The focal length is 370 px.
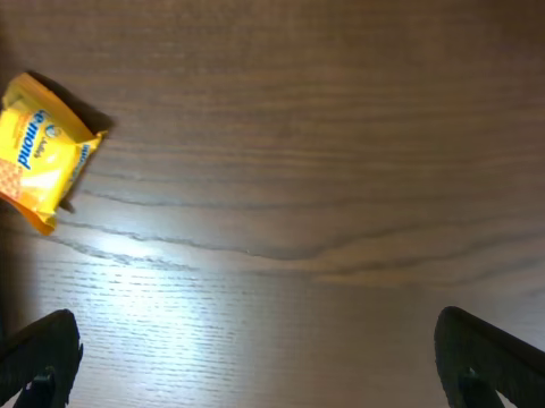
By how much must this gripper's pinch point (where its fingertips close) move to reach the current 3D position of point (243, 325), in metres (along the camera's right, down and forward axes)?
(-0.016, 0.055, 0.174)

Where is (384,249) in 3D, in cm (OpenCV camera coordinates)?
(7.4, 3.1, 25.1)

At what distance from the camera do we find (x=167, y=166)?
23.5 centimetres

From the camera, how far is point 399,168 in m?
0.235

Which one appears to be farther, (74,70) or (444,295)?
(444,295)

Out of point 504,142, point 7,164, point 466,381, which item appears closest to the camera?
point 466,381

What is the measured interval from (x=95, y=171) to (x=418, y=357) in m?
0.263

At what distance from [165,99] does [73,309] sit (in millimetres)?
172

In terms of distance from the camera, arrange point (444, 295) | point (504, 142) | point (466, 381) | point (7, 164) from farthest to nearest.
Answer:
point (444, 295) → point (504, 142) → point (7, 164) → point (466, 381)

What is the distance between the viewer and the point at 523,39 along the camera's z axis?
0.214 m

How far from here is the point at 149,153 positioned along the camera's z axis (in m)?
0.233

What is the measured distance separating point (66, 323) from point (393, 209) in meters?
0.203

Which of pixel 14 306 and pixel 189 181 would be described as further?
pixel 14 306

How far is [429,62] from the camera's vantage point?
218 millimetres

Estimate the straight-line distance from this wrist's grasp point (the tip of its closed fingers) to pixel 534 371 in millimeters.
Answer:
59

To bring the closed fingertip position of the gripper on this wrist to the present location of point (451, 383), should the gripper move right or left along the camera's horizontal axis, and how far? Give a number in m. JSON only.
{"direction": "right", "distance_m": 0.047}

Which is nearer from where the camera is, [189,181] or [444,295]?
[189,181]

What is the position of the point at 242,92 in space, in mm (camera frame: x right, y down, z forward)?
(-18, -68, 222)

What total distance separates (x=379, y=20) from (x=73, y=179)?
0.208m

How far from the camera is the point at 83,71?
0.716 ft

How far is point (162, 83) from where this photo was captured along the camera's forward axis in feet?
0.723

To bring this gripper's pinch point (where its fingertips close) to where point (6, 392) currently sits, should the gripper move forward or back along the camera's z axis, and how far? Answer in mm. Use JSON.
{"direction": "back", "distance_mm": 27}

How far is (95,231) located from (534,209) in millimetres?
289

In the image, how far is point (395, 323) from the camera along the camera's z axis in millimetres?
267

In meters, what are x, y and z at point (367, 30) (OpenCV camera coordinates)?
(0.054, -0.100, 0.213)

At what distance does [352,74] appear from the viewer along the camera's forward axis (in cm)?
21.9

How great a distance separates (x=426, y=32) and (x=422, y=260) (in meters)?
0.142
